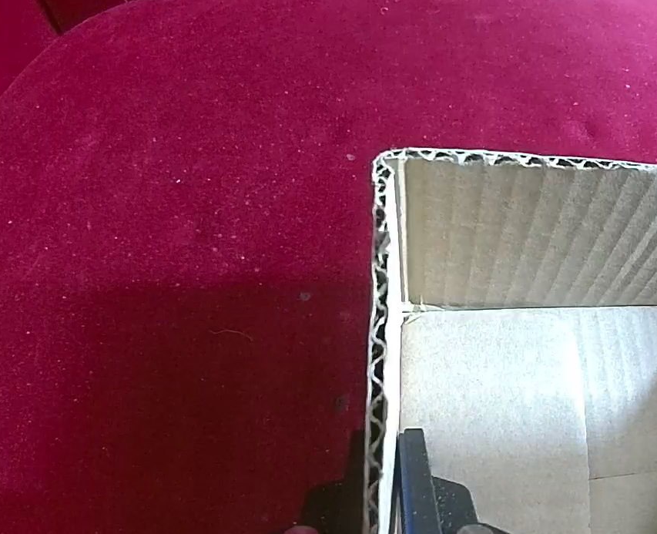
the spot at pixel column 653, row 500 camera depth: 10.1 cm
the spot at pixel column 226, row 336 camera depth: 15.0 cm
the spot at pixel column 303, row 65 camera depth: 21.9 cm
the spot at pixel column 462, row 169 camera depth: 9.1 cm
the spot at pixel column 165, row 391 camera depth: 14.3 cm
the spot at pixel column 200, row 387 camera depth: 14.2 cm
